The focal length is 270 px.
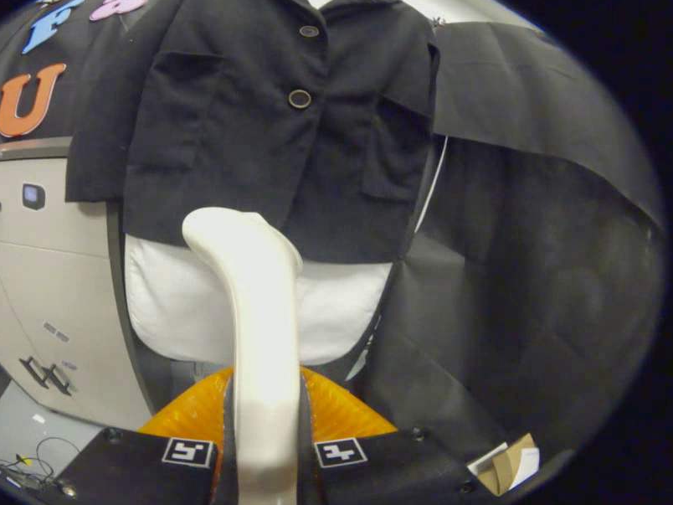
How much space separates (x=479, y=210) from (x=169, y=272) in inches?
33.53

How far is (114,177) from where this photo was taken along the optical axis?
0.196 metres

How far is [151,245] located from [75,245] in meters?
0.130

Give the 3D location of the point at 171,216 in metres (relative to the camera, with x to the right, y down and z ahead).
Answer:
(-0.154, -0.042, 0.219)

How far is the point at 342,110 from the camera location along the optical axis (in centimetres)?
26.3

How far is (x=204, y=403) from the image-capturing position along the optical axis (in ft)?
0.277

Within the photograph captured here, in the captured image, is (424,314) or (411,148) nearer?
(411,148)

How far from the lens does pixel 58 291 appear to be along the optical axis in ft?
0.709

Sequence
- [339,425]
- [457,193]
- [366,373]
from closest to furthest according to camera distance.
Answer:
[339,425] → [457,193] → [366,373]

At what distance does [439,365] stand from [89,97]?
113.9cm

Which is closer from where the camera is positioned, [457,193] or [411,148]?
[411,148]

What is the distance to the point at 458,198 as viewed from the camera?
84.8 cm

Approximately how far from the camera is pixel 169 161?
203 millimetres

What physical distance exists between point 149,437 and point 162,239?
22.4cm

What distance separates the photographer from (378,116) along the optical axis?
28.6cm

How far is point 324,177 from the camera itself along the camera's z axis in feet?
0.924

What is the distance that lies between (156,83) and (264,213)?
19.8cm

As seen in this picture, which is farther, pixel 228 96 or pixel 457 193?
pixel 457 193

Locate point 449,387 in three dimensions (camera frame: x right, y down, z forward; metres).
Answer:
(0.433, 0.520, 0.774)

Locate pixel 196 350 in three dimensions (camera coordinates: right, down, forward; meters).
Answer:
(-0.168, 0.141, 0.281)

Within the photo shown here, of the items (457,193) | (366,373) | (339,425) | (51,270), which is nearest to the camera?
(339,425)

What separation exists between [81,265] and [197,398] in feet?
0.977

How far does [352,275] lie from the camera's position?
1.102 ft
